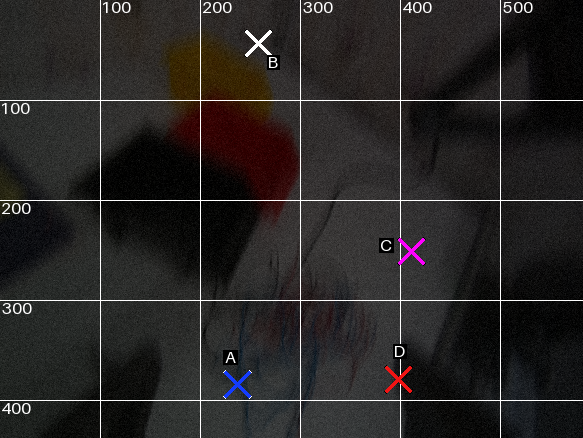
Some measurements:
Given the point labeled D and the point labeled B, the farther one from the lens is the point labeled B.
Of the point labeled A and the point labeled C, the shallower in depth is the point labeled A.
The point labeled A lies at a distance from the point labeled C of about thirty-five centimetres.
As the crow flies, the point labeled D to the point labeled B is eighty-five centimetres.
